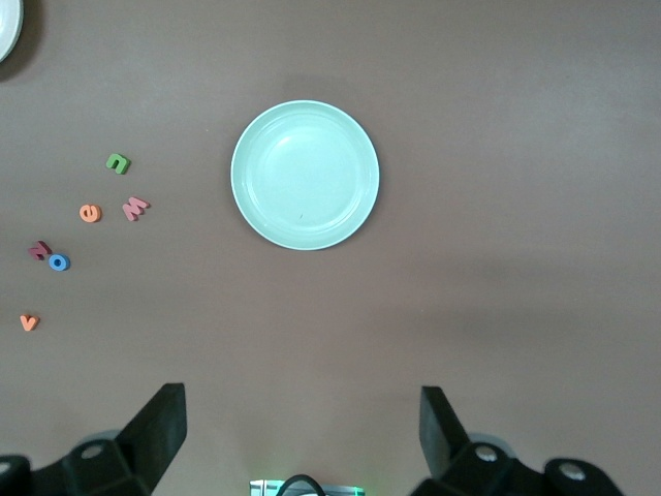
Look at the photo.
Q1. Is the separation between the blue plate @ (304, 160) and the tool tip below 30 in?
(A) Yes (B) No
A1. A

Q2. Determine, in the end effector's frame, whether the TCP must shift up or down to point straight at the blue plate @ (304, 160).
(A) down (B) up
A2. B

